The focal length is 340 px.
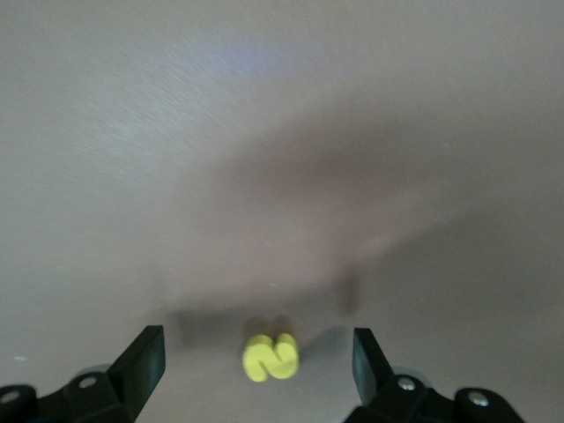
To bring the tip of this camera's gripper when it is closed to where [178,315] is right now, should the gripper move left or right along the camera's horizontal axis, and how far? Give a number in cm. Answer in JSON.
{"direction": "left", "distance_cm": 4.0}

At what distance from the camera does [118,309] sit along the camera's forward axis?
163 millimetres

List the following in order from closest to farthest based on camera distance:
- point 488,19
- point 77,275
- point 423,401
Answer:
point 423,401
point 488,19
point 77,275

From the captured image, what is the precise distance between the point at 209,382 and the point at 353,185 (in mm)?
121

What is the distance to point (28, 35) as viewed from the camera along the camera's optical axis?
0.137 metres

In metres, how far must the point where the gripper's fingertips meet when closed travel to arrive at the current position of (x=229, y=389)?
0.034

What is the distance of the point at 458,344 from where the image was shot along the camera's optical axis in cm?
16.2

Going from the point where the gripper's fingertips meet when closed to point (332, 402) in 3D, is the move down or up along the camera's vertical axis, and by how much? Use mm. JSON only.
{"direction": "down", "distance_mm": 36}

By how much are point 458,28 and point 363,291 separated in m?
0.116

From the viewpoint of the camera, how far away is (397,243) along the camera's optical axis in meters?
0.152

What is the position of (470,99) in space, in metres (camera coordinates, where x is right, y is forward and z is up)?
(0.076, 0.138, 0.046)

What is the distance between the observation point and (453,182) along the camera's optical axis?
14.5 centimetres

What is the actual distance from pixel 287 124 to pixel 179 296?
93 millimetres

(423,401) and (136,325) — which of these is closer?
(423,401)

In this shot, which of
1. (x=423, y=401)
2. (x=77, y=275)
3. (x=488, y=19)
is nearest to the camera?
(x=423, y=401)

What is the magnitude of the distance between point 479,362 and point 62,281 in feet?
0.670

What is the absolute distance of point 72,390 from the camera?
0.337 ft

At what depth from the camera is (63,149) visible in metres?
0.146

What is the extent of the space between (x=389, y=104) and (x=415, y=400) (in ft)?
0.351

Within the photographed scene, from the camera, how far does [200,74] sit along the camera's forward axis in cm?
13.8

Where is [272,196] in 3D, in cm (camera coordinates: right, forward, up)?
(-0.5, 14.8, 0.7)

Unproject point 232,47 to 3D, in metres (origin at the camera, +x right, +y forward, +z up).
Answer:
(-0.021, 0.136, 0.066)

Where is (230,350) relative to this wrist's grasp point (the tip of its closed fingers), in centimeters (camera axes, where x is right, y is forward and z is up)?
(-1.5, 0.2, -0.7)

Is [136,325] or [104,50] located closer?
[104,50]

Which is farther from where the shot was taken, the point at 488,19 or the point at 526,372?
the point at 526,372

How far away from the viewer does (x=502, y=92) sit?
0.137 metres

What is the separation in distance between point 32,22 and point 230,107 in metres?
0.085
